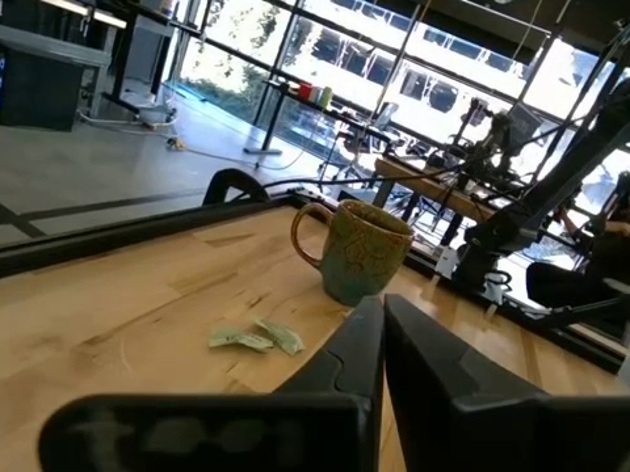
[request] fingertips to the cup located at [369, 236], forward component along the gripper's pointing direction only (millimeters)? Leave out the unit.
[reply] 374
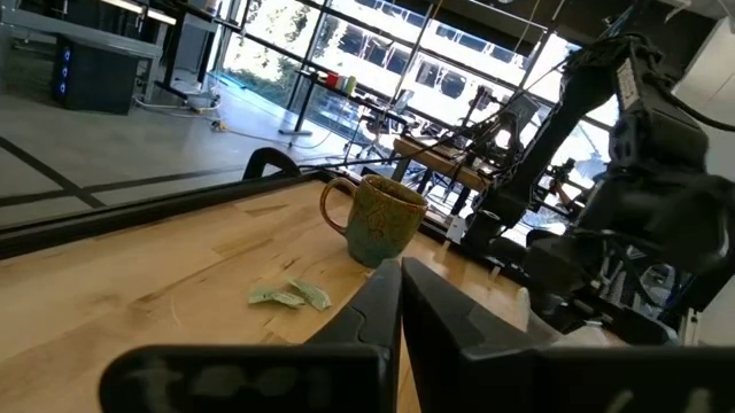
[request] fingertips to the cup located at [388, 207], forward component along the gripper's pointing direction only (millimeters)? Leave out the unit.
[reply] 374
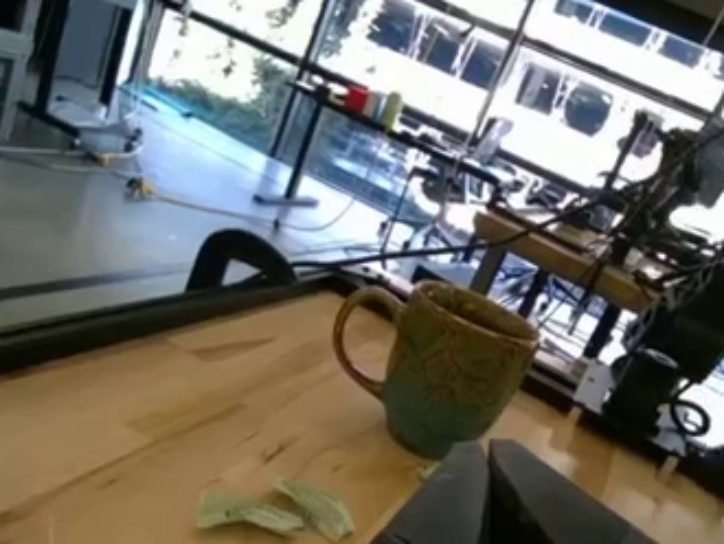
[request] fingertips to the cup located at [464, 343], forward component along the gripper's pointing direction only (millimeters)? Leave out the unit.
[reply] 373
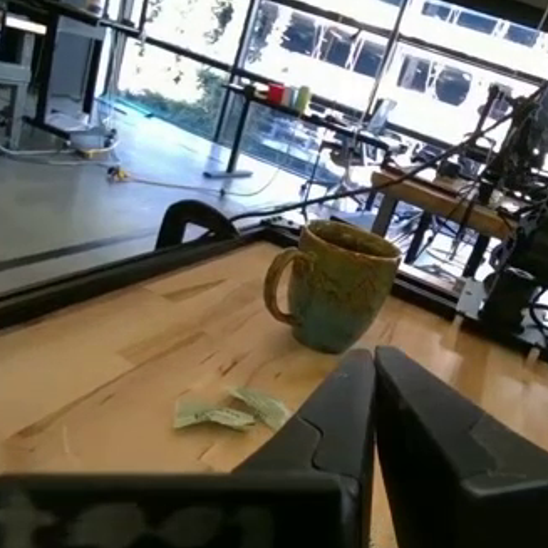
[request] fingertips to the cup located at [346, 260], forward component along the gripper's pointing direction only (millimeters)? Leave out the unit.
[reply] 373
